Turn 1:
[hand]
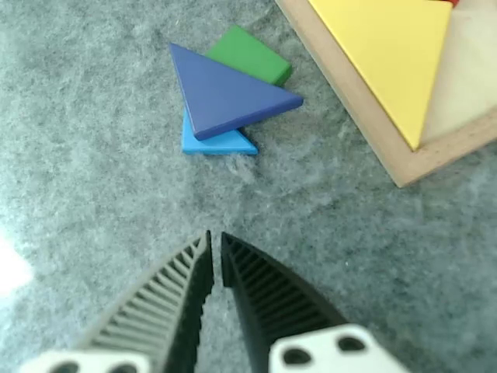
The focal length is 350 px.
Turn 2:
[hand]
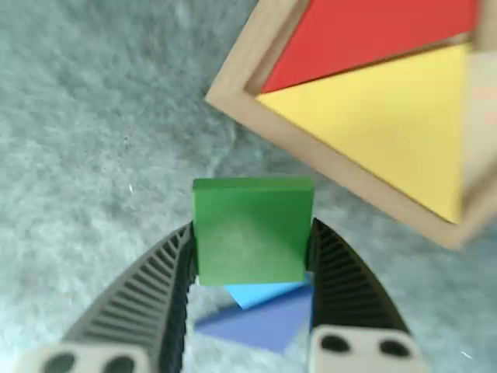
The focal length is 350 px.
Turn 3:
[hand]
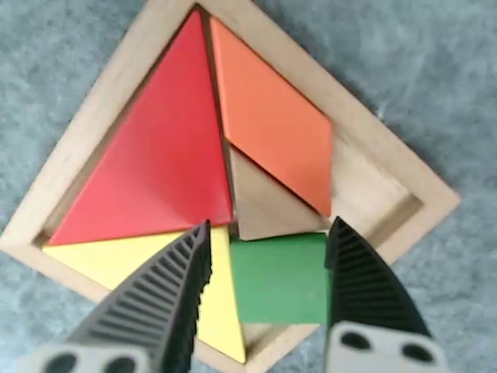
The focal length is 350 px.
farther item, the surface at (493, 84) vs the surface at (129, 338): the surface at (493, 84)
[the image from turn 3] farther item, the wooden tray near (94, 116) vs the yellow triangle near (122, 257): the yellow triangle
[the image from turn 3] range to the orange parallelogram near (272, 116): 10.2cm
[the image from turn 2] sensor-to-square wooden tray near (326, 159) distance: 13.0cm
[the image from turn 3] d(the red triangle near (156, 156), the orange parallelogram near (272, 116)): 3.7cm
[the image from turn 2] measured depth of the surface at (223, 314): 17.8cm
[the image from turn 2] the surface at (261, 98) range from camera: 11.6cm
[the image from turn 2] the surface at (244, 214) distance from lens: 11.3cm
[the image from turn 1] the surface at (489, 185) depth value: 13.8cm
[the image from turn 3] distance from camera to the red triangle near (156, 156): 10.8cm
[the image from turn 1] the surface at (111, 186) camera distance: 16.5cm
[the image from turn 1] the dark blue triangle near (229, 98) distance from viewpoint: 14.2cm
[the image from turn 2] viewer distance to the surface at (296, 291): 16.4cm
